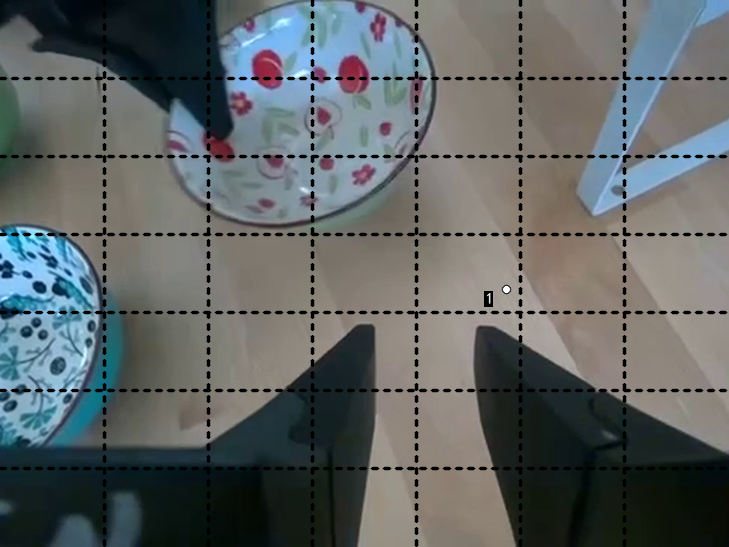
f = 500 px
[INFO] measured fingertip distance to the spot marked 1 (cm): 14
